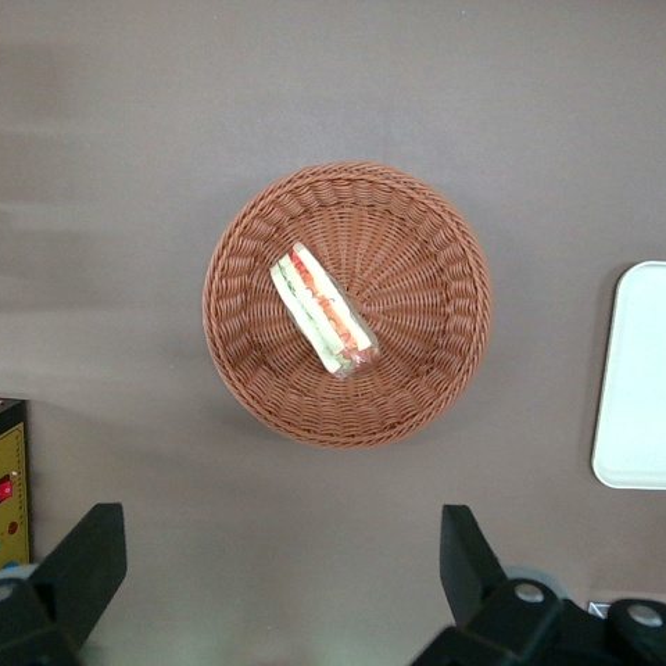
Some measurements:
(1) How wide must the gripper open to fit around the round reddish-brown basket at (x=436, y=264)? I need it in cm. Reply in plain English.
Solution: The real-world width of the round reddish-brown basket at (x=436, y=264) is close to 29.1 centimetres.
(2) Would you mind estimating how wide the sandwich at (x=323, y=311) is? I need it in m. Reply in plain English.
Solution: A grasp on the sandwich at (x=323, y=311) requires a jaw opening of about 0.052 metres.
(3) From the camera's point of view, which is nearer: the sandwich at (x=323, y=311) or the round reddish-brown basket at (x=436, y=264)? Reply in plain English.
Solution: Weighing the sandwich at (x=323, y=311) against the round reddish-brown basket at (x=436, y=264) for camera distance, the nearer is the sandwich.
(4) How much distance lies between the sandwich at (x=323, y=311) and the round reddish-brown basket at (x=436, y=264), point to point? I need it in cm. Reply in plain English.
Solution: The actual distance between the sandwich at (x=323, y=311) and the round reddish-brown basket at (x=436, y=264) is close to 15.2 centimetres.
